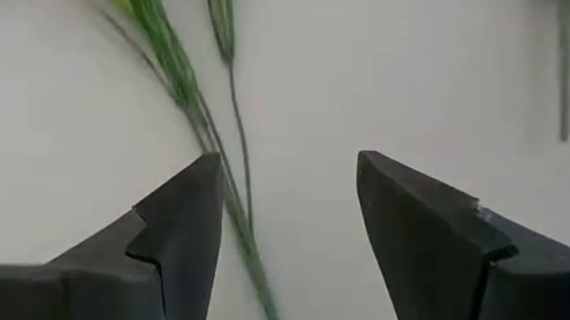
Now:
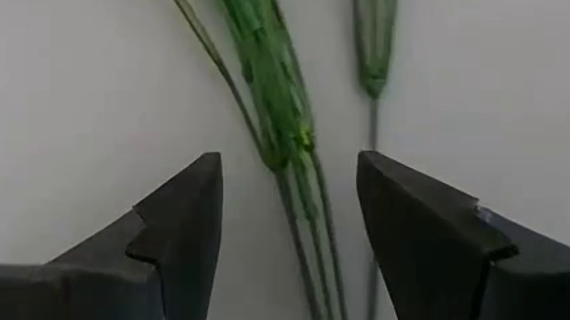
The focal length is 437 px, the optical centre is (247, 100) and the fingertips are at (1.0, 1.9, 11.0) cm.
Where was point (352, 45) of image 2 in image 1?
[214, 38]
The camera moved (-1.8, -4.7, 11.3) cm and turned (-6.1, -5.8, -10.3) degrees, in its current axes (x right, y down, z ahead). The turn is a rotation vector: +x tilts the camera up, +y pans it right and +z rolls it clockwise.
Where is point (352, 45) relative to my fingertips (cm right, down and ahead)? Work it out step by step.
In image 1: (214, 38)
Lens distortion: small
Corrected for the turn = (214, 38) rotated by (6.1, 5.8, 10.3) degrees = (274, -11)
Shift in x = 274 - 352 = -78 px
Pixels from centre = 274 - 247 = 27 px
Depth = (focal length * move right - pixels from centre * move ahead) / shift = (437 * (-1.8) - 27 * 11.3) / (-78) = (-786.6 - 305.1) / (-78) = -1091.7 / (-78) = 14.0 cm
Right of the camera = (x - centre x) * depth / focal length = (352 - 247) * 14.0 / 437 = 3.4 cm
Down from the camera = (y - centre y) * depth / focal length = (45 - 100) * 14.0 / 437 = -1.8 cm
Offset = (right, down, depth) - fingertips = (3.4, -1.8, 14.0) - (1.0, 1.9, 11.0) = (2.4, -3.7, 3.0) cm
Would the fingertips close on that exact spot? no
